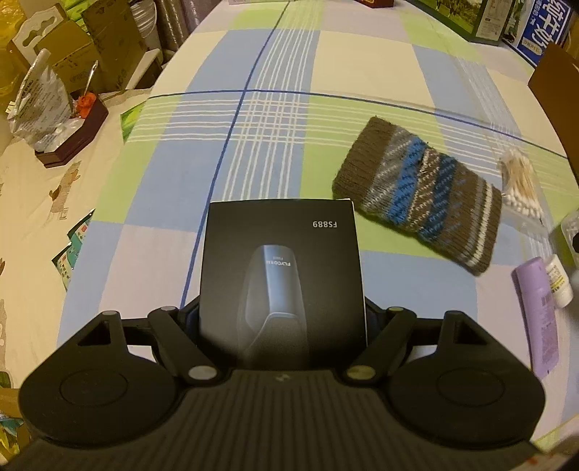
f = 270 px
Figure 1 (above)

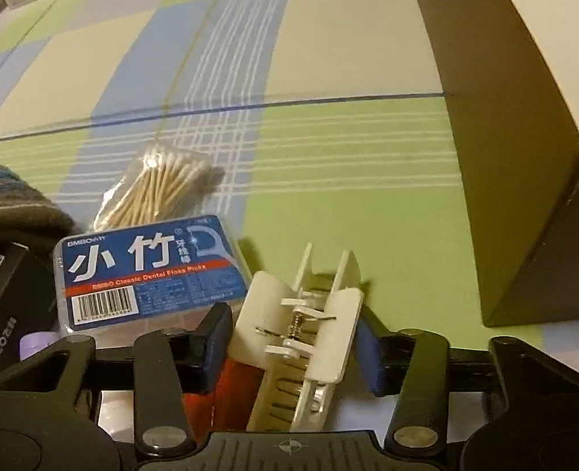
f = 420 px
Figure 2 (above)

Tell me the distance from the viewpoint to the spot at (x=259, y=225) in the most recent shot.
229 millimeters
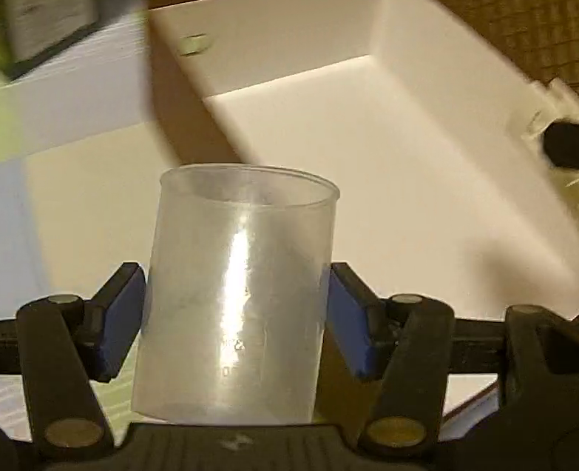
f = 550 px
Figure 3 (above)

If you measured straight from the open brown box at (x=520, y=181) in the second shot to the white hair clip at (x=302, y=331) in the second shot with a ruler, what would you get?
87 millimeters
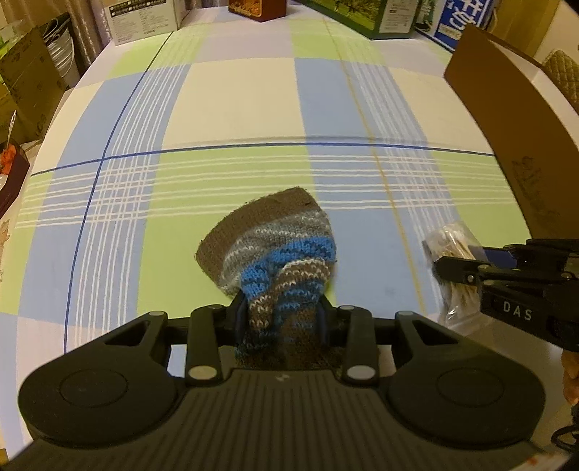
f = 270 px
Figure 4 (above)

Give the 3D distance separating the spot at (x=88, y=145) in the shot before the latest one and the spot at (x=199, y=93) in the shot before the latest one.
164 millimeters
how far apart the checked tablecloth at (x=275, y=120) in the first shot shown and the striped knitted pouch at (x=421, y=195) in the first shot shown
152 millimeters
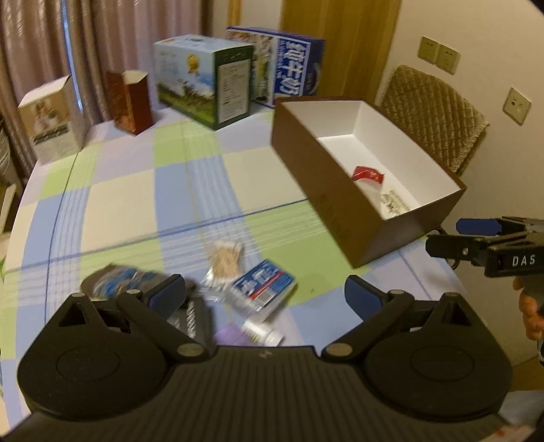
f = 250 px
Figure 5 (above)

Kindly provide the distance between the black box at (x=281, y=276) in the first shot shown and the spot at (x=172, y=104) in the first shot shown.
255 millimeters
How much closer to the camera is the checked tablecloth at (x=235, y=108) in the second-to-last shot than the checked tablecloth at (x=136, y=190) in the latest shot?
163 millimeters
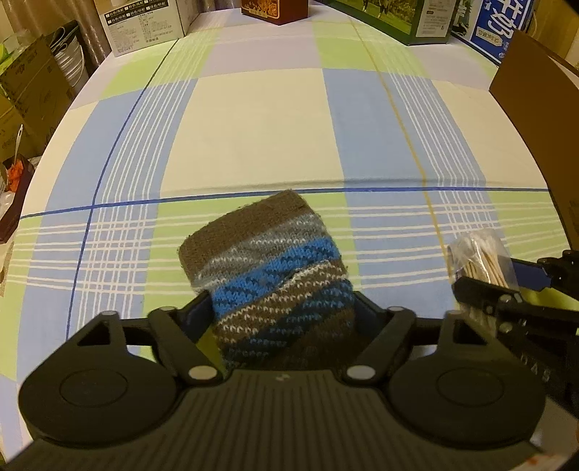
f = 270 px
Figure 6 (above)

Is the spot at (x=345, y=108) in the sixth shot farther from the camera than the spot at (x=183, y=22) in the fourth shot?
No
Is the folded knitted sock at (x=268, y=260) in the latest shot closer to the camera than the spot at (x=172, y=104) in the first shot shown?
Yes
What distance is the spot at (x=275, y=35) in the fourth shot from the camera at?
357 millimeters
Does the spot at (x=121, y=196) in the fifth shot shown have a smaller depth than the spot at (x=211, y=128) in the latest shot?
No
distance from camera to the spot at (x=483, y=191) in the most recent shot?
196 millimeters
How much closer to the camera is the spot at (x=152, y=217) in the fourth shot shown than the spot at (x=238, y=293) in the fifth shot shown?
66 millimeters
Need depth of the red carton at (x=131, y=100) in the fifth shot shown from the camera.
476 millimeters
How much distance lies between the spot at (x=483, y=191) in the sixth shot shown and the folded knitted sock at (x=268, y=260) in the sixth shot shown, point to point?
206 millimeters
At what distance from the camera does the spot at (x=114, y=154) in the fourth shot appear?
237 millimeters
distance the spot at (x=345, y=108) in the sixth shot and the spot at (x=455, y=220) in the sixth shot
144 millimeters
